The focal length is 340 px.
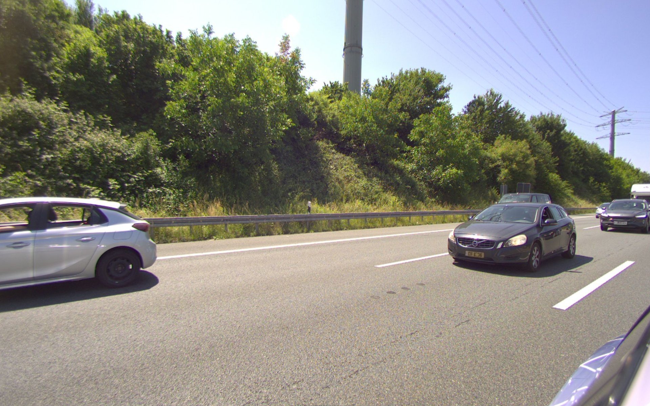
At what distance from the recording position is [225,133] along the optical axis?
63.1ft

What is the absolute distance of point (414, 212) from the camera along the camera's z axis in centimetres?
2094

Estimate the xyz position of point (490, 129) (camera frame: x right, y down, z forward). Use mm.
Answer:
(25206, -10698, 51445)

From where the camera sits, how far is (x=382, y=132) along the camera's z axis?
97.5 feet

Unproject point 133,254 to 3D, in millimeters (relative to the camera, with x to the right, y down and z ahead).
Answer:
(-3237, 836, 5641)

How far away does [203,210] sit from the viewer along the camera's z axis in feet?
46.5

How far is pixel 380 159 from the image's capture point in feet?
93.9

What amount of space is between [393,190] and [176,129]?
613 inches

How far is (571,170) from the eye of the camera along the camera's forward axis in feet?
218

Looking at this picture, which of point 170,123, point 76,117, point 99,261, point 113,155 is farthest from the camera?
point 170,123

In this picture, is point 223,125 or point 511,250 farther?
point 223,125

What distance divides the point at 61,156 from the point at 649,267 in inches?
717

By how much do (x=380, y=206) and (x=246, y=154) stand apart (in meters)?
9.31

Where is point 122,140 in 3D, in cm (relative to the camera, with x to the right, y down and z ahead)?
(-918, -274, 1513)

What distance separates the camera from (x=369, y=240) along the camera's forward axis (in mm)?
12167

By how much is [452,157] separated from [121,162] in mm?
25185

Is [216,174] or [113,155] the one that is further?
[216,174]

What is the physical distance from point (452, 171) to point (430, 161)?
7.35 m

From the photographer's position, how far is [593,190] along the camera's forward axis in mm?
70845

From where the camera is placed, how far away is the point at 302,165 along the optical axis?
920 inches

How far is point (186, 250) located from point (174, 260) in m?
1.52

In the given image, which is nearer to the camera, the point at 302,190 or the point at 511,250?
the point at 511,250

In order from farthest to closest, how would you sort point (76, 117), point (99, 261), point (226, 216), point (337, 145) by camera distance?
point (337, 145)
point (76, 117)
point (226, 216)
point (99, 261)
